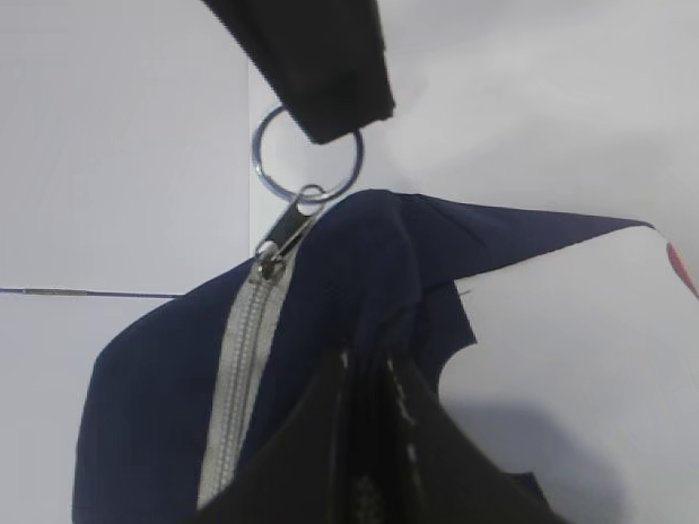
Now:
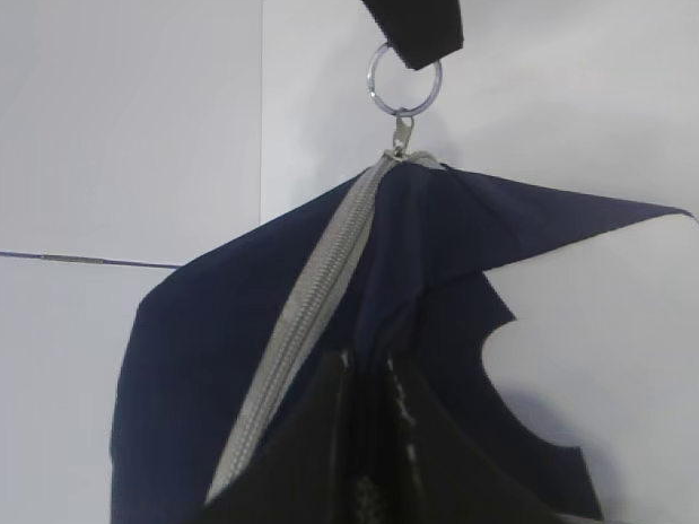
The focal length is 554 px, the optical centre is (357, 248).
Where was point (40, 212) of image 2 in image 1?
[20, 247]
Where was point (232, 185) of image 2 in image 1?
[219, 208]
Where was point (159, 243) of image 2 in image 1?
[146, 271]
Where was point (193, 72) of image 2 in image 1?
[174, 96]
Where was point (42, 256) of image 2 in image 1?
[24, 292]
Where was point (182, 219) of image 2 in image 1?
[169, 245]
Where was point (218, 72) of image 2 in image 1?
[200, 94]
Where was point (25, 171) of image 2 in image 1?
[4, 205]
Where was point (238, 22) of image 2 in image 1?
[219, 42]
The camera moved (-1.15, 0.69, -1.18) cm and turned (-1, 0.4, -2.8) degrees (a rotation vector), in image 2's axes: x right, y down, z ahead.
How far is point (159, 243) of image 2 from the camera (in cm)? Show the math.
Same point in image 1: (146, 271)
Lens distortion: small
With the camera's turn undone = (146, 271) rotated by (1, -0.4, 2.8) degrees = (141, 251)
Disparity in x = 141 - 159 = -18 px
Pixels from centre = 141 - 357 = -216 px
Depth = (focal length * move right - pixels from centre * move ahead) / disparity = (554 * (-1.15) - (-216) * (-1.18)) / (-18) = (-637.1 - 254.88) / (-18) = -891.98 / (-18) = 49.6 cm
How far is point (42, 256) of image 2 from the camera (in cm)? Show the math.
Same point in image 1: (24, 292)
Lens distortion: small
With the camera's turn undone = (24, 292) rotated by (1, -0.4, 2.8) degrees = (18, 266)
Disparity in x = 18 - 42 = -24 px
Pixels from centre = 18 - 357 = -339 px
Depth = (focal length * move right - pixels from centre * move ahead) / disparity = (554 * (-1.15) - (-339) * (-1.18)) / (-24) = (-637.1 - 400.02) / (-24) = -1037.12 / (-24) = 43.2 cm
